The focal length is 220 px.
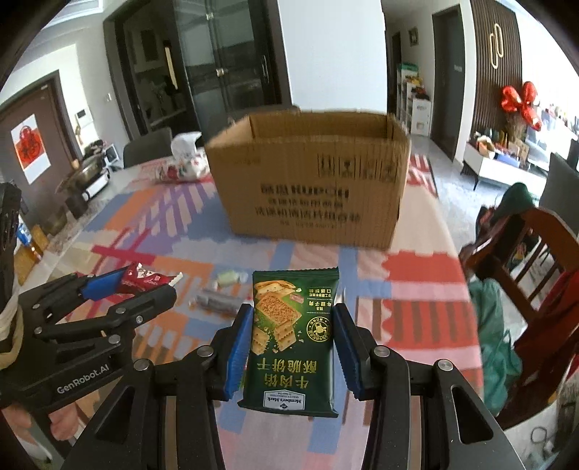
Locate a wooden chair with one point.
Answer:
(556, 236)

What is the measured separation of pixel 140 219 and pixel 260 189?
14.36 inches

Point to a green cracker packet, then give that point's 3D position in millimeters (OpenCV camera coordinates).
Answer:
[295,340], at (1, 46, 106)

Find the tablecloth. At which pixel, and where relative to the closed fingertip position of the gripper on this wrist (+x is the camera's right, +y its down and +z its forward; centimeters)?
(416, 282), offset (15.1, 0.5, 11.2)

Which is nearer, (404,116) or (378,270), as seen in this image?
(378,270)

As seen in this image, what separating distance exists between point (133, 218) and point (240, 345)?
531 millimetres

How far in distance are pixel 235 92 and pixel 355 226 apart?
1.569 m

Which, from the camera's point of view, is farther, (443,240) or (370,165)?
(443,240)

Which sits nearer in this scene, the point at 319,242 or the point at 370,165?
the point at 370,165

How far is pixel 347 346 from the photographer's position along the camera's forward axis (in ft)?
0.273

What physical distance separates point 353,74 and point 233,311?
1.401 metres

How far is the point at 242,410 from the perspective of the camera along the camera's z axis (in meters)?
0.167

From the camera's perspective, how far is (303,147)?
0.206 metres

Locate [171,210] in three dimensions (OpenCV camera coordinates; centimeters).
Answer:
(-26.6, -8.4, 43.3)

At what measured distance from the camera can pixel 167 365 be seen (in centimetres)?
6.7

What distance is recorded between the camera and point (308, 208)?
0.264 metres

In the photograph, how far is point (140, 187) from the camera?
22.97 inches

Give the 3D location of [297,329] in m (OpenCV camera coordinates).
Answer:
(0.002, 0.041, 0.109)

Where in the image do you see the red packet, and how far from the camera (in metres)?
(143,280), 0.133 metres

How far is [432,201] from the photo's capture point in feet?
1.170

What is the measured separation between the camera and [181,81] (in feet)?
3.938
